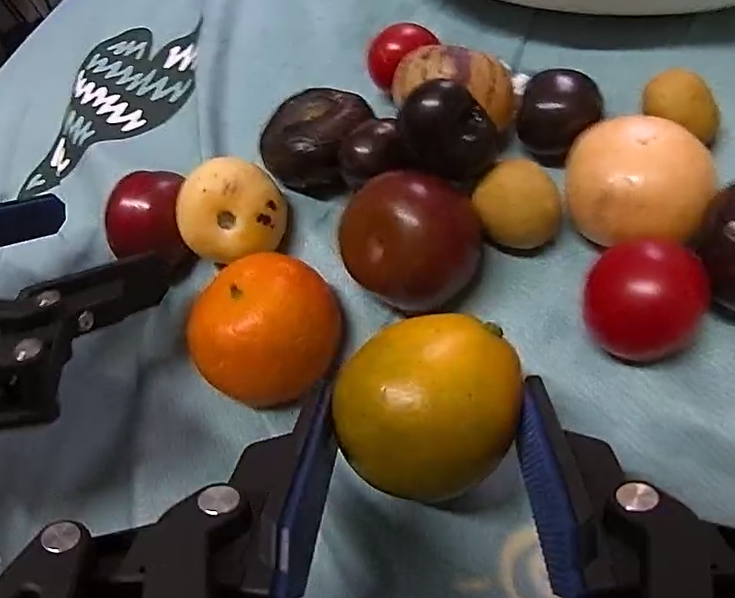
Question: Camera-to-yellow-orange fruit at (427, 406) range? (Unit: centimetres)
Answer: 10.2 cm

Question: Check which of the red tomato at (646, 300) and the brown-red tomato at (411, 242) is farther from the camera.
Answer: the brown-red tomato

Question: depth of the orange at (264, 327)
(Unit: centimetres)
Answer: 14.4 cm

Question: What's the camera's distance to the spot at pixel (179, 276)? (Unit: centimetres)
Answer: 20.5 cm

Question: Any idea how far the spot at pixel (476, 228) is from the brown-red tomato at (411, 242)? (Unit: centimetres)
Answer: 1.9 cm

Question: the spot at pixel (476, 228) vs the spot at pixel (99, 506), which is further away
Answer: the spot at pixel (99, 506)

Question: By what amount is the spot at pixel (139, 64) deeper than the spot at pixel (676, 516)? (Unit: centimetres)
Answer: 24.6 cm

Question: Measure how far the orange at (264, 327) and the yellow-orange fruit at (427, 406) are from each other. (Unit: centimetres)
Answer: 5.8 cm

